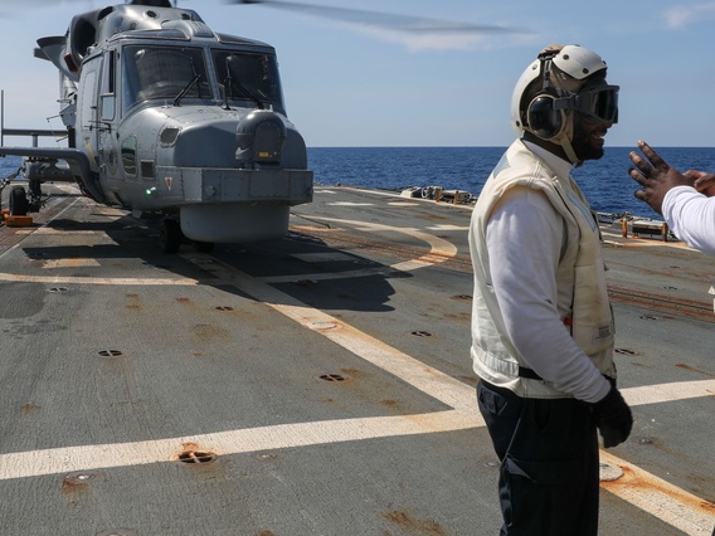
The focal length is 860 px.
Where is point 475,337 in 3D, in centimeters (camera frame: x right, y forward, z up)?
(42, 305, -25)

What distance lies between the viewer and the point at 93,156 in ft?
42.2

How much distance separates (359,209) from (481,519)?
1592 cm

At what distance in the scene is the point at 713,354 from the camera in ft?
23.7

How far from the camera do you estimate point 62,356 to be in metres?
6.54

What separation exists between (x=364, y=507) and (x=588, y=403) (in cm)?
165

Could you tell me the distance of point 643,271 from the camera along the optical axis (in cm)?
1172

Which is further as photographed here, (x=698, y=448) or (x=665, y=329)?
(x=665, y=329)

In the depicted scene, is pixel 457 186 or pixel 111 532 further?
pixel 457 186

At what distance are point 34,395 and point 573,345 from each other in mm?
4035

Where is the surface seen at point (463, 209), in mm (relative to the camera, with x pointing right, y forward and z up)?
(2560, 20532, 1404)

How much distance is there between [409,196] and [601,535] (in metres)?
19.7

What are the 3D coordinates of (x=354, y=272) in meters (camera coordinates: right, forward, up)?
(-0.04, 10.99, -0.06)

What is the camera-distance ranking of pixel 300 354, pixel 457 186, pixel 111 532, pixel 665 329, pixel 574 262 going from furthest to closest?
1. pixel 457 186
2. pixel 665 329
3. pixel 300 354
4. pixel 111 532
5. pixel 574 262

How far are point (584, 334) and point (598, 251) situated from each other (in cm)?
29

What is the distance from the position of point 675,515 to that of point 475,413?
66.3 inches

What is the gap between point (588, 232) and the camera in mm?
2853

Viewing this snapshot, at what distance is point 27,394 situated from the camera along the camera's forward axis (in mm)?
5591

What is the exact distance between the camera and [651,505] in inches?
165

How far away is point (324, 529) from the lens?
3.84 m

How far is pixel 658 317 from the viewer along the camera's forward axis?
8.67m

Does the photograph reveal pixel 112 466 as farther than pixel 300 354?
No

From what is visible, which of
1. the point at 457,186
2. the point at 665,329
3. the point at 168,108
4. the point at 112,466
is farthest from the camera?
the point at 457,186
